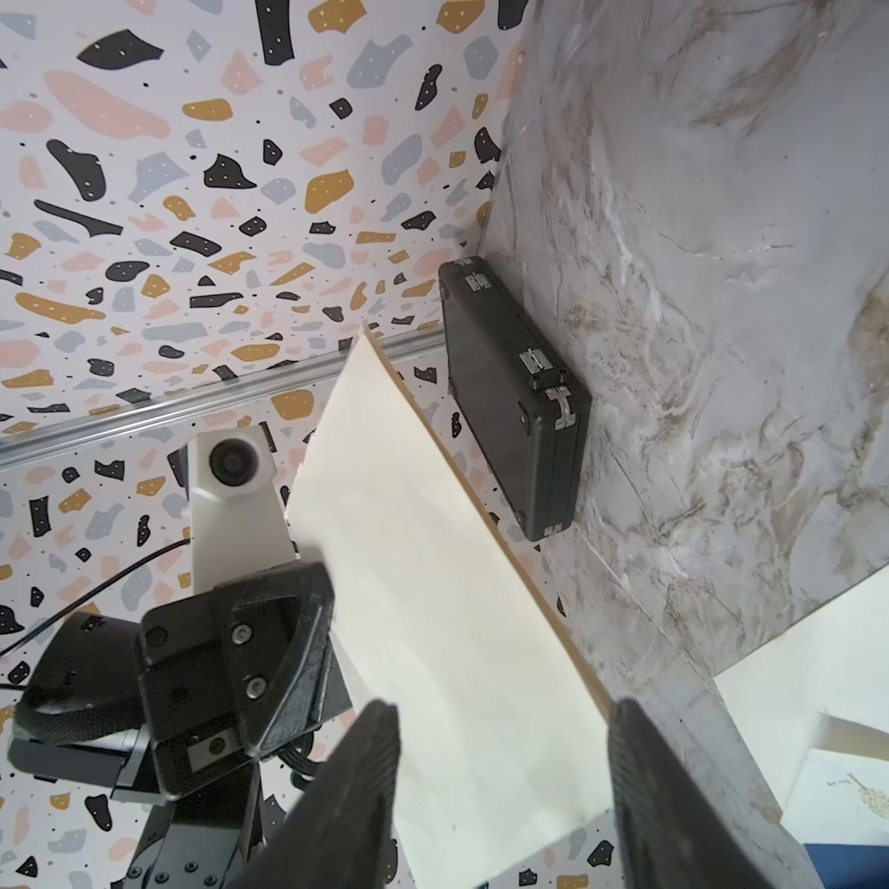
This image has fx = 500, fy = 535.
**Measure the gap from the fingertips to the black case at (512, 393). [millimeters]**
423 millimetres

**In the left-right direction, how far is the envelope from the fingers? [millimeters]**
left 24 millimetres

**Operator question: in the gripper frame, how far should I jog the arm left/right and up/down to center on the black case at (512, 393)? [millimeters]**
right 4 millimetres; down 98 millimetres

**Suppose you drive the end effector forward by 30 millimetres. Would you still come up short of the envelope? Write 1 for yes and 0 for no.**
1

